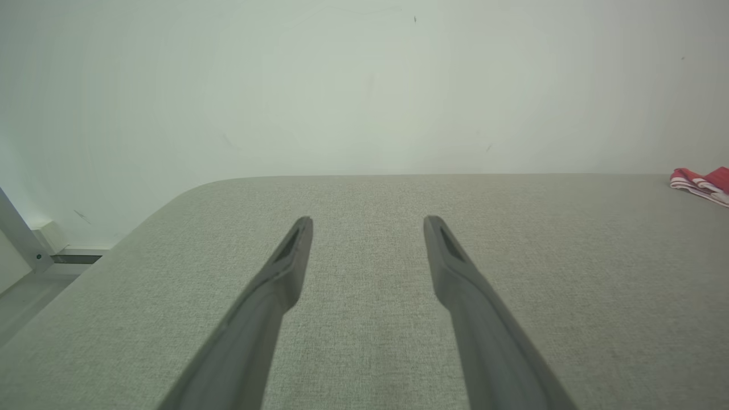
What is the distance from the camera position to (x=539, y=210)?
354 mm

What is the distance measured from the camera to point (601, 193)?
0.408 metres

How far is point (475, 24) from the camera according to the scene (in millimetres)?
523

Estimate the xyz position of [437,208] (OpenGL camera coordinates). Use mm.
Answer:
(92, 11, -364)

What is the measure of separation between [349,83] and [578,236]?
48.6 centimetres

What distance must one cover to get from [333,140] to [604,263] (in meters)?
0.527

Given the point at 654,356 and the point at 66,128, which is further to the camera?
the point at 66,128

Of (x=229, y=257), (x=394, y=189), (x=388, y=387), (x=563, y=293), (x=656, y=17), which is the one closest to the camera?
(x=388, y=387)

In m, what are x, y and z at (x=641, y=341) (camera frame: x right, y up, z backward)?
(0.214, -0.098, -0.205)

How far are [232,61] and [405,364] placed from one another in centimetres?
63.0

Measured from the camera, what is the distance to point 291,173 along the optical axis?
0.669 meters

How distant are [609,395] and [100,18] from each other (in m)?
0.931

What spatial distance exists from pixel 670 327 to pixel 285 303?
0.308 m

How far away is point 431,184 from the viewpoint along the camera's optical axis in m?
0.434

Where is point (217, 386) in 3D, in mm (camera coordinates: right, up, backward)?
(-30, -34, -54)

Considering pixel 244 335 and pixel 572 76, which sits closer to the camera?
pixel 244 335

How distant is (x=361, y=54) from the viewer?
548 millimetres

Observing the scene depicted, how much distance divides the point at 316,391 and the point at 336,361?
0.93 inches

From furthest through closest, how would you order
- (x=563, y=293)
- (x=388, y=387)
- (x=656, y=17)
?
1. (x=656, y=17)
2. (x=563, y=293)
3. (x=388, y=387)

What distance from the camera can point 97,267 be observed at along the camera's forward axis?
0.975 ft

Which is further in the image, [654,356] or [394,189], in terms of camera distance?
[394,189]

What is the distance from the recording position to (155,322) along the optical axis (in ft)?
0.747

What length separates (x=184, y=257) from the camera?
0.299 metres
